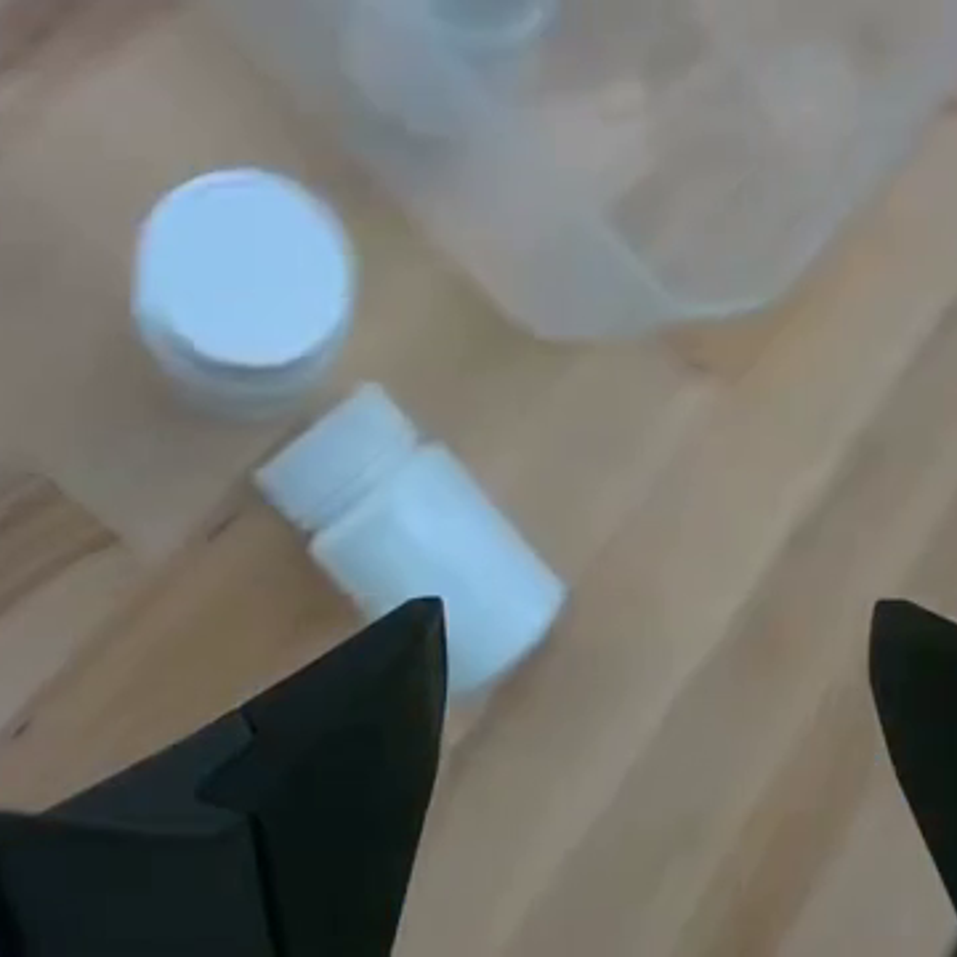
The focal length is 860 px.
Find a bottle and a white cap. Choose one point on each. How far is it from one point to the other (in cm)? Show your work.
Bottle: pixel (413, 540), depth ≈ 19.4 cm
White cap: pixel (354, 447), depth ≈ 18.9 cm
Offset in the image plane ≈ 2.4 cm
Depth offset = 19.4 - 18.9 = 0.5 cm
Distance = sqrt(offset in the image plane^2 + depth offset^2) = sqrt(2.4^2 + 0.5^2) = 2.5 cm
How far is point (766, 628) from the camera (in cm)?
27.7
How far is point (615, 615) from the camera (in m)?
0.26
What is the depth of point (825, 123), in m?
0.29
